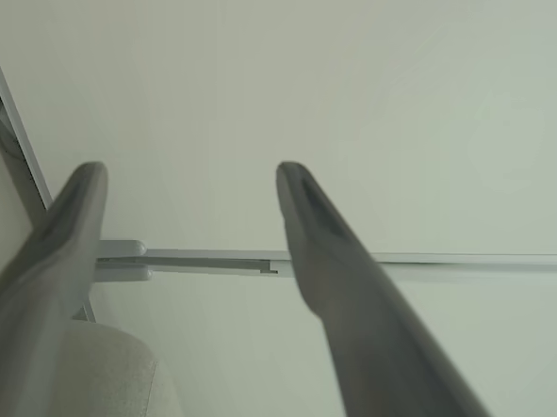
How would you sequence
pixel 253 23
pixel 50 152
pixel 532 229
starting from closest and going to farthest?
1. pixel 253 23
2. pixel 50 152
3. pixel 532 229

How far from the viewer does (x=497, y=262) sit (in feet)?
3.014

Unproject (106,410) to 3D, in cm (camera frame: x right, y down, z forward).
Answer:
(-21.7, 25.5, 59.3)

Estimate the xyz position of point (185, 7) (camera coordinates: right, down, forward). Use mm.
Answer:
(-124, -276, 593)

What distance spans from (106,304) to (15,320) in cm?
107.0

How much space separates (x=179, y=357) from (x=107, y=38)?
81.6 cm

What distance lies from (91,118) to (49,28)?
158 millimetres

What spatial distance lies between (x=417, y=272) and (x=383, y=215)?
0.156 meters

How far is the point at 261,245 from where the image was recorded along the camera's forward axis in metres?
0.912

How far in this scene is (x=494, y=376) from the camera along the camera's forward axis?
3.734 feet

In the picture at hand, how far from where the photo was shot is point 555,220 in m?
0.854

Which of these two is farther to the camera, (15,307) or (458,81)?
(458,81)

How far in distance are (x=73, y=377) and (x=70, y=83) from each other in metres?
0.427

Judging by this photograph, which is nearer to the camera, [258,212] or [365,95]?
[365,95]

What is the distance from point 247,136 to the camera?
0.739 metres

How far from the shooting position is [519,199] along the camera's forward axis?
0.825 meters

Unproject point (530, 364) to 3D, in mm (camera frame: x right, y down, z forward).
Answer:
(528, 326, 1107)

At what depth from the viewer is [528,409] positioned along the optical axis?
4.011 ft

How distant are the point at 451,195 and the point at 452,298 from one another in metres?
0.255

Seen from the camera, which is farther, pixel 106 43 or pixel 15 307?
pixel 106 43

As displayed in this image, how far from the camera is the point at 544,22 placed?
622 millimetres

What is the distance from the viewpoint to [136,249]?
0.919 meters

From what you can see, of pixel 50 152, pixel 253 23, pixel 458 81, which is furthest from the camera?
pixel 50 152
